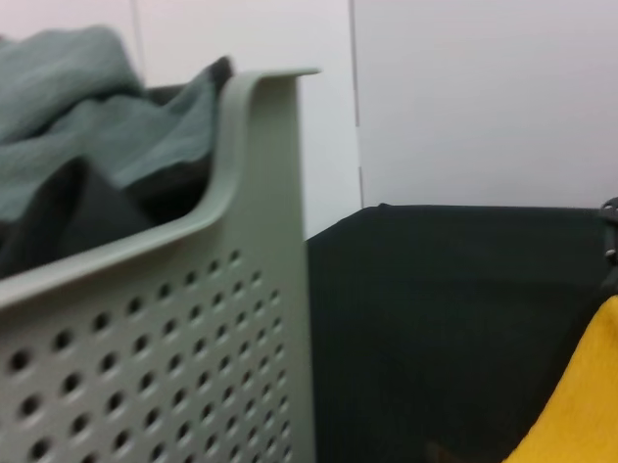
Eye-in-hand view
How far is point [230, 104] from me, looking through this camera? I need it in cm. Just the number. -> 16.6
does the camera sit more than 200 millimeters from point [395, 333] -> yes
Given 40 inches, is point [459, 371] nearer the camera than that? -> yes
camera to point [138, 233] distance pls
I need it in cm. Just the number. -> 14.8
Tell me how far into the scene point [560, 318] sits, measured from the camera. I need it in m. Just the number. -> 0.443
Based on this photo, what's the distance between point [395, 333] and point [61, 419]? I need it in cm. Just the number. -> 33.4
